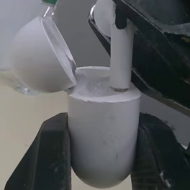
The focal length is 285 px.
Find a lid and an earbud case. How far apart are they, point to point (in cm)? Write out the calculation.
Lid: at (38, 57), depth: about 7.5 cm
Earbud case: at (103, 151), depth: about 7.6 cm
Offset across the image: about 3.0 cm
Depth offset = 7.6 - 7.5 = 0.1 cm
Straight-line distance = sqrt(offset across the image^2 + depth offset^2) = sqrt(3.0^2 + 0.1^2) = 3.0 cm
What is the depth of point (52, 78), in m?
0.077
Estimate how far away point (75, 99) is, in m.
0.077
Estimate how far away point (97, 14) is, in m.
0.076
